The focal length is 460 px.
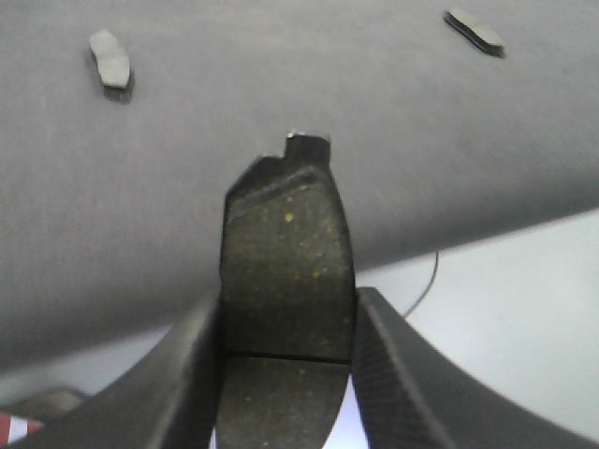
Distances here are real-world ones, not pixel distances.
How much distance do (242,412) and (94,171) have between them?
0.36 m

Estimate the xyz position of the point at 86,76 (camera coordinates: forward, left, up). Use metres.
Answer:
(0.545, 0.234, 0.152)

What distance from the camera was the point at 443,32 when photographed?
0.75 metres

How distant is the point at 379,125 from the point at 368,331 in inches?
18.28

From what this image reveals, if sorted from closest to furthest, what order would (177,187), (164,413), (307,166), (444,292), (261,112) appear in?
1. (164,413)
2. (307,166)
3. (177,187)
4. (261,112)
5. (444,292)

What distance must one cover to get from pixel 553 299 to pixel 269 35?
1.24 metres

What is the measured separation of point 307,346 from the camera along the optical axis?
0.385 feet

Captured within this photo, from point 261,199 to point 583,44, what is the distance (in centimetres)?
88.3

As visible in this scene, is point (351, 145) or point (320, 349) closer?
point (320, 349)

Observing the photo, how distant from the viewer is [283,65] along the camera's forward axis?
2.033 feet

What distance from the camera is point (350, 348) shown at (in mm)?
117

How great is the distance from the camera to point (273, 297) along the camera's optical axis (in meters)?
0.12

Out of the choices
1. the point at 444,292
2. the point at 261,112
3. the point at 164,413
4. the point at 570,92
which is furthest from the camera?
the point at 444,292

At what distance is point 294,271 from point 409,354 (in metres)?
0.04

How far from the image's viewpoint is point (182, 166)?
44.9 centimetres

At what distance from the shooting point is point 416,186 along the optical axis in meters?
0.49

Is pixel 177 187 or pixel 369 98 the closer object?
pixel 177 187

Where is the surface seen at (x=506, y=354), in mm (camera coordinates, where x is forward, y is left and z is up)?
(1297, -615, -416)

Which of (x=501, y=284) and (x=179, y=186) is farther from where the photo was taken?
(x=501, y=284)

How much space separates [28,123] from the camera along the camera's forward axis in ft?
1.59

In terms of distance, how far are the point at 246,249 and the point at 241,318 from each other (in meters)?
0.02

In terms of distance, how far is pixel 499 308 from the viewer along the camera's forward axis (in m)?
1.35

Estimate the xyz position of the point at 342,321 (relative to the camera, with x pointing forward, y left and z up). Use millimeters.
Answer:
(116, -14, -29)
